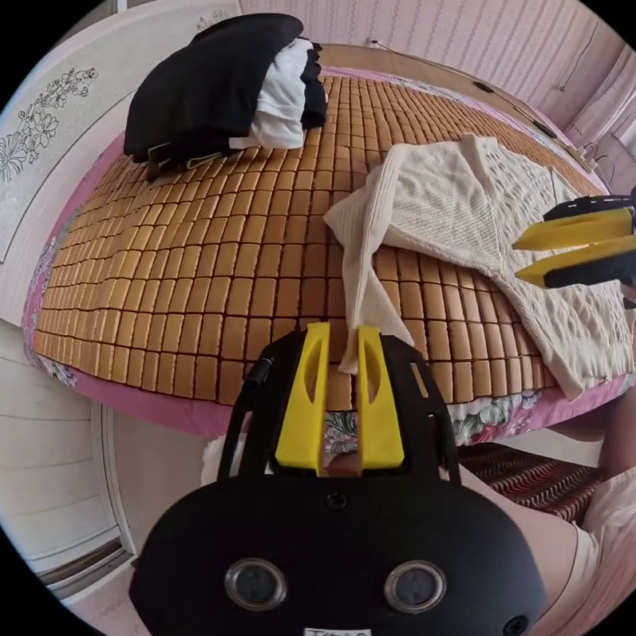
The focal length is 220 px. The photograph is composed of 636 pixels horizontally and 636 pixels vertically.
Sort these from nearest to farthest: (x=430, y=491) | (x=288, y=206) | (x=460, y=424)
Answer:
(x=430, y=491), (x=460, y=424), (x=288, y=206)

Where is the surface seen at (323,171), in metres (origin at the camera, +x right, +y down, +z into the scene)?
(0.003, -0.207, 0.282)

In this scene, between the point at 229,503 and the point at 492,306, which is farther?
the point at 492,306

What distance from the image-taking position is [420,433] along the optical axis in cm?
6.2

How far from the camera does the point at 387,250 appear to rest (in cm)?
24.0

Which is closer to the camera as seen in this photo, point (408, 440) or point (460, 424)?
point (408, 440)

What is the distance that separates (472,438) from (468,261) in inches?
8.42

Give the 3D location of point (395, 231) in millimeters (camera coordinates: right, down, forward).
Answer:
(82, -95, 225)

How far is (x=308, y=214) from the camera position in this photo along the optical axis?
0.26 metres

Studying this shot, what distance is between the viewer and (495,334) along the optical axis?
20.8 cm

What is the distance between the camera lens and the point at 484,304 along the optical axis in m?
0.22

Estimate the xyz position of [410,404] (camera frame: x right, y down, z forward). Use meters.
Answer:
(0.033, 0.031, 0.073)

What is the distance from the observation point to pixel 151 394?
19.3 cm

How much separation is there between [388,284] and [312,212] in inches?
4.97

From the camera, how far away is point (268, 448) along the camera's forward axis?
63 mm

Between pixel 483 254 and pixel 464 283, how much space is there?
51 millimetres

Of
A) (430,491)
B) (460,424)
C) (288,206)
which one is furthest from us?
(288,206)

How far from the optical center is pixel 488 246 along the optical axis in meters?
0.23

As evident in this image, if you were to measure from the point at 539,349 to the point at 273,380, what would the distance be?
32.1 cm

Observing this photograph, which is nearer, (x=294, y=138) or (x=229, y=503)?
(x=229, y=503)

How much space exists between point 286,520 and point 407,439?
4.4 centimetres

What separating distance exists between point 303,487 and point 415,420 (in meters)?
0.04

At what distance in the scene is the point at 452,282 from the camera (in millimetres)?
229
